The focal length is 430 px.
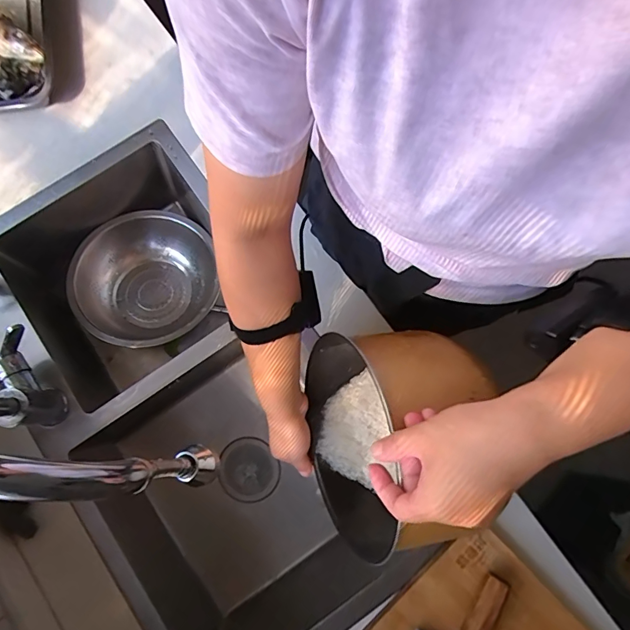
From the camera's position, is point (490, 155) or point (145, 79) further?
point (145, 79)

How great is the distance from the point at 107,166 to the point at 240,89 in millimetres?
468

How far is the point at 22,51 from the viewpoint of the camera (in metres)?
0.606

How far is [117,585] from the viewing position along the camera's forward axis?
51.7 cm

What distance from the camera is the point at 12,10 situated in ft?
2.040

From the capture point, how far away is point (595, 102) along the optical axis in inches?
8.61

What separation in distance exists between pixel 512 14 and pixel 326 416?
460 millimetres

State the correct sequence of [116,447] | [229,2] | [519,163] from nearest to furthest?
[229,2] < [519,163] < [116,447]

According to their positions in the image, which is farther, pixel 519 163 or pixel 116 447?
pixel 116 447

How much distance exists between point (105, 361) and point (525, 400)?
0.683 m

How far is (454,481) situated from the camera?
30.7 cm

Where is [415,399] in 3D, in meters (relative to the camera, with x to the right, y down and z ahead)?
(0.082, 0.074, 0.389)

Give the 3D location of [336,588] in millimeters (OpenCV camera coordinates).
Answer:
(23, 372, 585)

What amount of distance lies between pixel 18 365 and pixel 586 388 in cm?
57.5

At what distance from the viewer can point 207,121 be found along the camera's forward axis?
0.309m

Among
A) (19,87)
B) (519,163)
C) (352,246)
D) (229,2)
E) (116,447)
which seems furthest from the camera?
(116,447)

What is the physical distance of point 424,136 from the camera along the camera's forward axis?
25.6 centimetres

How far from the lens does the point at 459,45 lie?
22.4cm

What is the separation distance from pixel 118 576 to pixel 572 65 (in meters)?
0.661

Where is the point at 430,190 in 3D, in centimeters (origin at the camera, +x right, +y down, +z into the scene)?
(6.6, -7.4, 27.5)

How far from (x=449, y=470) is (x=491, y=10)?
26.1 cm

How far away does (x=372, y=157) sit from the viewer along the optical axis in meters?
0.275

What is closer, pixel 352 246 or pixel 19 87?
pixel 352 246
